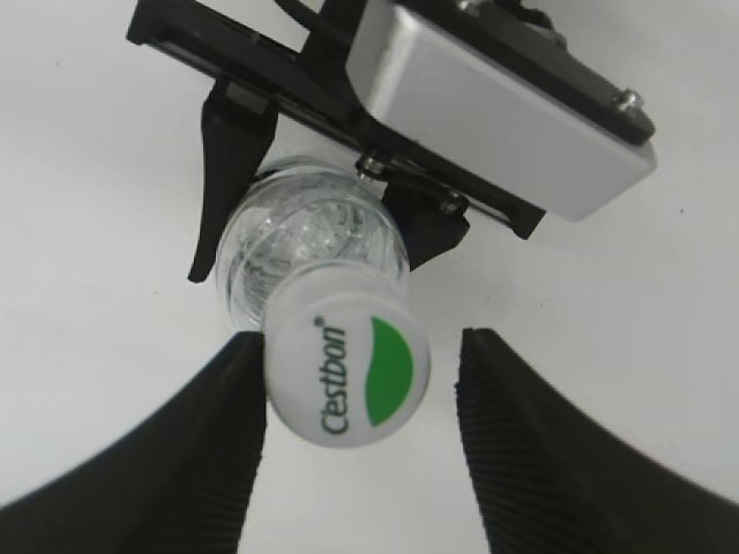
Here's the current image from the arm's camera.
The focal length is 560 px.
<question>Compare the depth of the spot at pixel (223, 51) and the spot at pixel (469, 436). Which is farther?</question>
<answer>The spot at pixel (223, 51).</answer>
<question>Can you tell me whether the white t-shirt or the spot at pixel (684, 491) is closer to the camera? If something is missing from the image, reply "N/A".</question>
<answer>N/A</answer>
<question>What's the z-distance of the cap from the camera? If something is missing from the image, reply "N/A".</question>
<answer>10.2 cm.</answer>
